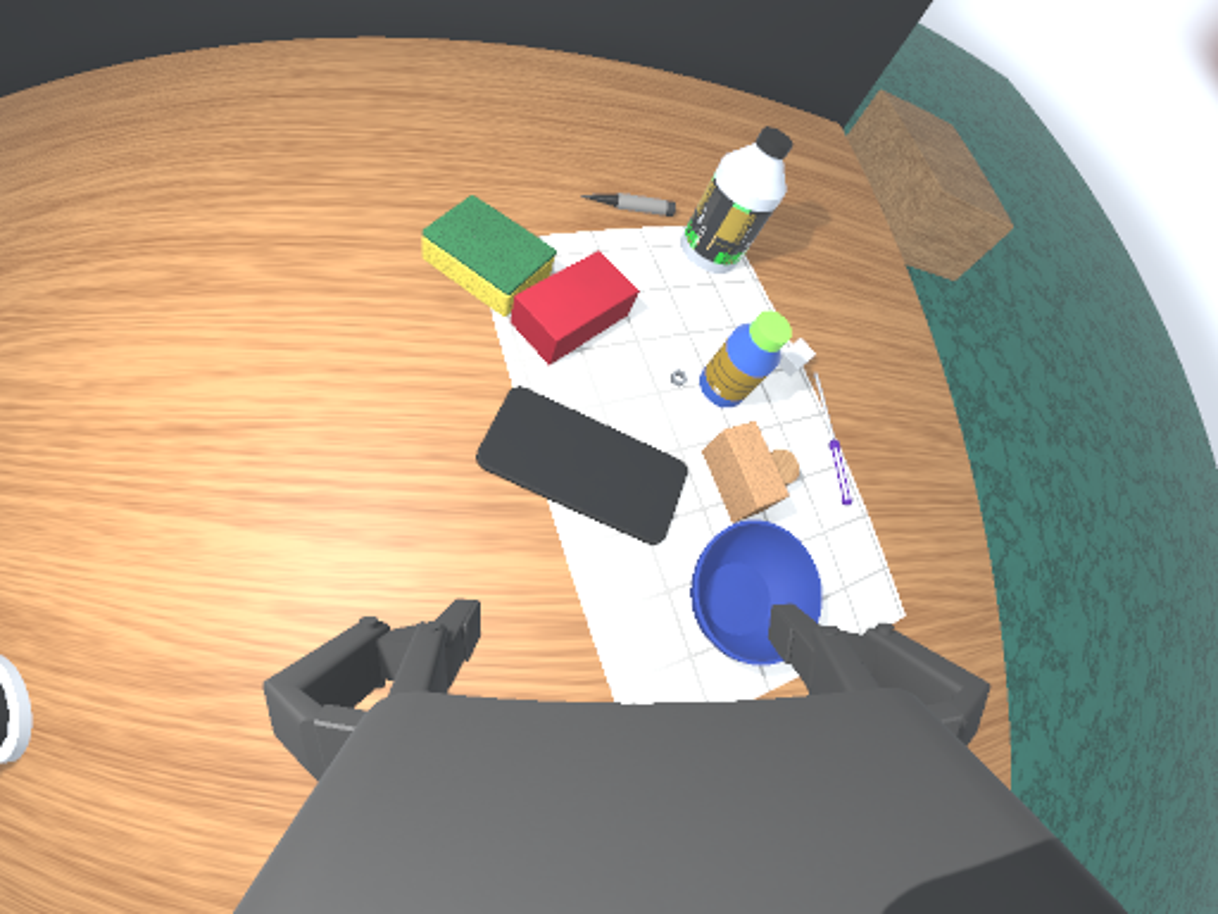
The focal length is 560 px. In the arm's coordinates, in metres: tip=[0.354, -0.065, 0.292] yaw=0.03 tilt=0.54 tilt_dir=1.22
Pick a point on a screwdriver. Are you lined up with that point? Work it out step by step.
Screwdriver: pixel (836, 458)
Where the gripper would land: (525, 651)
Gap right in the picture: about 0.268 m
Gap up in the picture: about 0.170 m
Picture right, in the arm's axes = (cos(yaw), sin(yaw)) = (cos(0.03), sin(0.03)) = (1.000, 0.030)
Picture up, in the arm's axes = (-sin(yaw), cos(yaw)) = (-0.030, 1.000)
Move = gap right * picture right + gap up * picture up = 0.268 * (1.000, 0.030) + 0.170 * (-0.030, 1.000) = (0.263, 0.178) m
New position = tip + move = (0.354, -0.065) + (0.263, 0.178) = (0.617, 0.113) m
Length of the move = sqrt(0.263^2 + 0.178^2) = 0.318 m
Lined up (within 0.02 m)? 0.318 >= 0.02, so no
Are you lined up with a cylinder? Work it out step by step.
Cylinder: pixel (786, 465)
Where the gripper would land: (525, 651)
Gap right in the picture: about 0.202 m
Gap up in the picture: about 0.150 m
Picture right, in the arm's axes = (cos(yaw), sin(yaw)) = (cos(0.03), sin(0.03)) = (1.000, 0.030)
Picture up, in the arm's axes = (-sin(yaw), cos(yaw)) = (-0.030, 1.000)
Move = gap right * picture right + gap up * picture up = 0.202 * (1.000, 0.030) + 0.150 * (-0.030, 1.000) = (0.198, 0.156) m
New position = tip + move = (0.354, -0.065) + (0.198, 0.156) = (0.552, 0.091) m
Length of the move = sqrt(0.198^2 + 0.156^2) = 0.252 m
Lined up (within 0.02 m)? 0.252 >= 0.02, so no
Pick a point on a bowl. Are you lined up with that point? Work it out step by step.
Bowl: pixel (750, 586)
Where the gripper would land: (525, 651)
Gap right in the picture: about 0.172 m
Gap up in the picture: about 0.052 m
Picture right, in the arm's axes = (cos(yaw), sin(yaw)) = (cos(0.03), sin(0.03)) = (1.000, 0.030)
Picture up, in the arm's axes = (-sin(yaw), cos(yaw)) = (-0.030, 1.000)
Move = gap right * picture right + gap up * picture up = 0.172 * (1.000, 0.030) + 0.052 * (-0.030, 1.000) = (0.170, 0.057) m
New position = tip + move = (0.354, -0.065) + (0.170, 0.057) = (0.524, -0.008) m
Length of the move = sqrt(0.170^2 + 0.057^2) = 0.179 m
Lined up (within 0.02 m)? 0.179 >= 0.02, so no
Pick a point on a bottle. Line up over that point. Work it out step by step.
Bottle: pixel (745, 360)
Where the gripper would land: (525, 651)
Gap right in the picture: about 0.146 m
Gap up in the picture: about 0.214 m
Picture right, in the arm's axes = (cos(yaw), sin(yaw)) = (cos(0.03), sin(0.03)) = (1.000, 0.030)
Picture up, in the arm's axes = (-sin(yaw), cos(yaw)) = (-0.030, 1.000)
Move = gap right * picture right + gap up * picture up = 0.146 * (1.000, 0.030) + 0.214 * (-0.030, 1.000) = (0.140, 0.218) m
New position = tip + move = (0.354, -0.065) + (0.140, 0.218) = (0.494, 0.153) m
Length of the move = sqrt(0.140^2 + 0.218^2) = 0.259 m
Lined up to begin with (within 0.02 m)? 0.259 >= 0.02, so no
